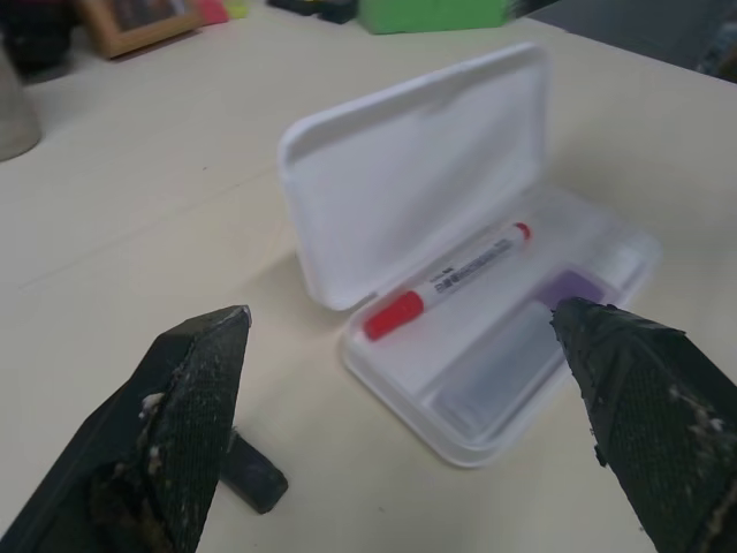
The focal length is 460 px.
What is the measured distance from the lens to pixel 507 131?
285 millimetres

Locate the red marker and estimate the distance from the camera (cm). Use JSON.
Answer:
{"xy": [449, 282], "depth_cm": 25.6}

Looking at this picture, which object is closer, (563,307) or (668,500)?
(668,500)

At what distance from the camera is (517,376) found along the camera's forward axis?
218 millimetres

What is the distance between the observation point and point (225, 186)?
0.305 m

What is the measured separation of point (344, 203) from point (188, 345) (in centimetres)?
15.1

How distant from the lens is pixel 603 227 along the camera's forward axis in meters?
0.305

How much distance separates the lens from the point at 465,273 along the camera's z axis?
0.861 feet

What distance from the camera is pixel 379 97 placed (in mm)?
201

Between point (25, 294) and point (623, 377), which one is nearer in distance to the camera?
point (623, 377)

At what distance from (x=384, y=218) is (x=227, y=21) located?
443 mm

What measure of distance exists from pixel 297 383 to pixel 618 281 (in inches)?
7.74

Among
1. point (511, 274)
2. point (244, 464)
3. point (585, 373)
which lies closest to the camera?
point (585, 373)

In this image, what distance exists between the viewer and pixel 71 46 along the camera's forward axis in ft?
1.468

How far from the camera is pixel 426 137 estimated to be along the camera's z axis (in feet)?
0.773

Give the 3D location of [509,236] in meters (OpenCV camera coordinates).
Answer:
(0.088, -0.026, 0.286)

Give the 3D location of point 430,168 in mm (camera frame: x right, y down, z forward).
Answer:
(33, -60, 249)

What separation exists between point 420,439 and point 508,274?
116 millimetres

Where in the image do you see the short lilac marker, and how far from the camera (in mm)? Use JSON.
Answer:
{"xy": [518, 358], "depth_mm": 225}
